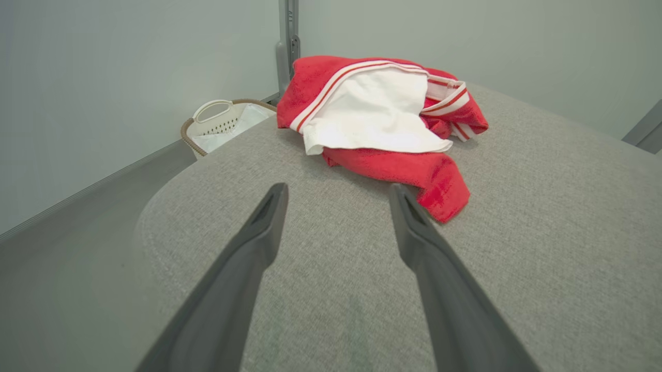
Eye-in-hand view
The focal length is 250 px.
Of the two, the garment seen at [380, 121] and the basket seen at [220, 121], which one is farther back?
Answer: The basket
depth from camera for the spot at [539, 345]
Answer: 14.2 cm
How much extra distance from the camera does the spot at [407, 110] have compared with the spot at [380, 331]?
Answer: 9.5 cm
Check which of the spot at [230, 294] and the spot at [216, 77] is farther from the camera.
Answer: The spot at [216, 77]
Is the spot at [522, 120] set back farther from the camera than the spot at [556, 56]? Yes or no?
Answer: No
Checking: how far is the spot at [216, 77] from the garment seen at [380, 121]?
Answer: 63.4 cm
